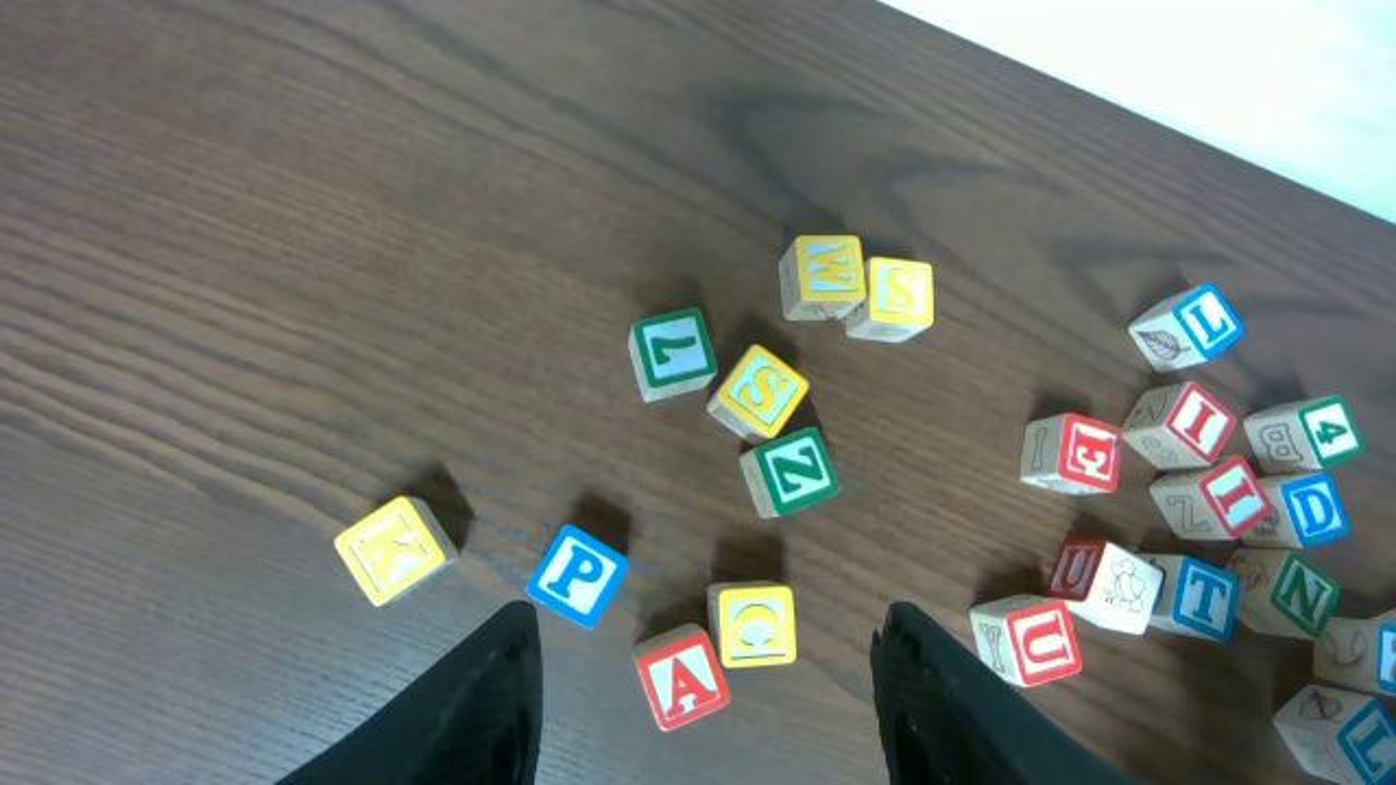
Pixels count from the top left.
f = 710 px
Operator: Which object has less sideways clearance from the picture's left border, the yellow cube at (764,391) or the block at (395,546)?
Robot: The block.
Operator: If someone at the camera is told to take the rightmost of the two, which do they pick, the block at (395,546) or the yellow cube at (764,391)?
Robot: The yellow cube.
